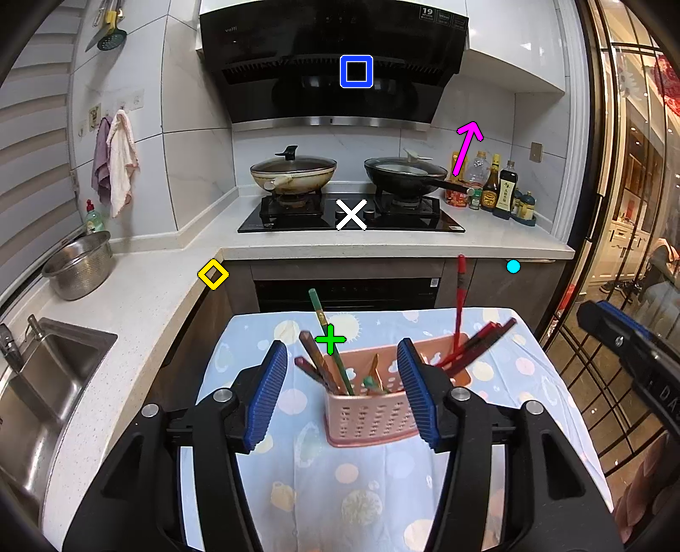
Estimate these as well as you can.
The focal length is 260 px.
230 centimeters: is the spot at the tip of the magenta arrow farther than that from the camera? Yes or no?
no
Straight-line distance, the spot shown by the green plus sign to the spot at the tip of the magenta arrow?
approx. 131.6 centimeters
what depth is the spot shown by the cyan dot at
approx. 78.5 centimeters
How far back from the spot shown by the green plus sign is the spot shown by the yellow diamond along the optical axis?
approx. 37.2 centimeters
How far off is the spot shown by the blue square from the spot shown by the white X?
approx. 56.7 centimeters
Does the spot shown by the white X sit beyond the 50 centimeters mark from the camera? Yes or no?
yes
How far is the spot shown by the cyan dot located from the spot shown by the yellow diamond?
approx. 96.3 centimeters
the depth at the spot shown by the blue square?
approx. 75.2 centimeters
